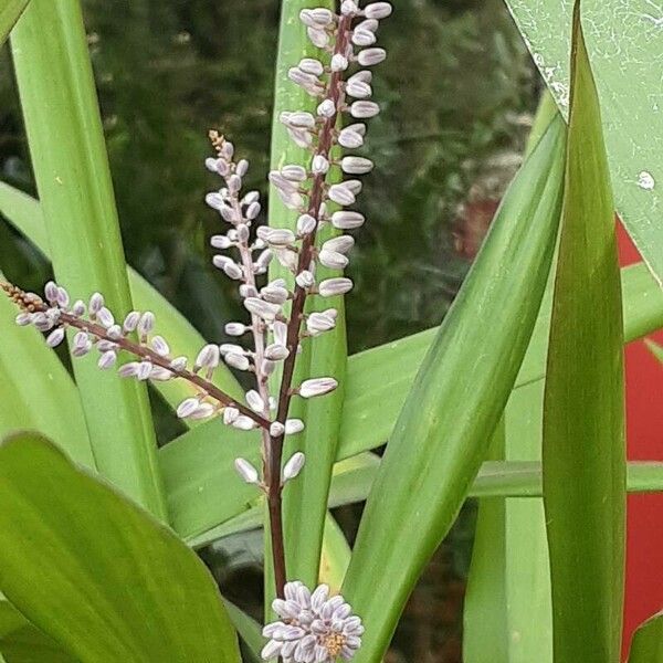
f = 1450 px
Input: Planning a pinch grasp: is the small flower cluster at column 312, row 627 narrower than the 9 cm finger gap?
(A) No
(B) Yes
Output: B
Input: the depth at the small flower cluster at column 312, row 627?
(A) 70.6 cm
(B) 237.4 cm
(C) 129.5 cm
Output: A
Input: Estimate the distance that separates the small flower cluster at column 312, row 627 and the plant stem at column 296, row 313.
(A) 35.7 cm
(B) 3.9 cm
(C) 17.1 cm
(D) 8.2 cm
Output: C
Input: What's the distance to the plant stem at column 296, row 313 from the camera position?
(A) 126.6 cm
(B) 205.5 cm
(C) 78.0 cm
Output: C
